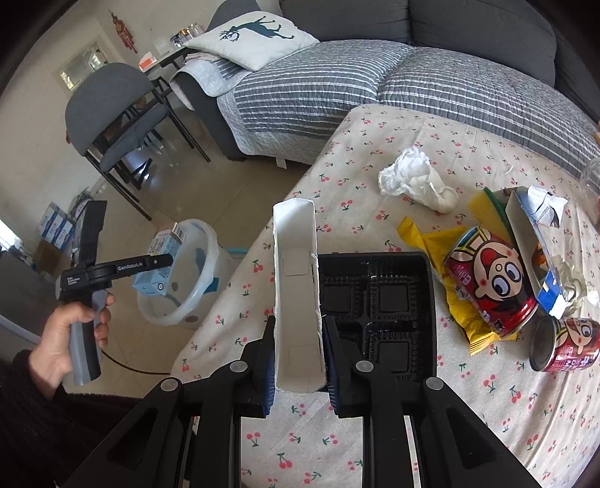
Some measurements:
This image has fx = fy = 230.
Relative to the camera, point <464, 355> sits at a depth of 6.1 in.
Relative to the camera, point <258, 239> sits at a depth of 11.4 in.
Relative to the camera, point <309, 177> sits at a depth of 12.3 in.
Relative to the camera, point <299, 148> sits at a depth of 24.8 in.
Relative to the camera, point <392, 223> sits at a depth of 9.2 in.
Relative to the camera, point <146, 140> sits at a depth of 74.6 in.
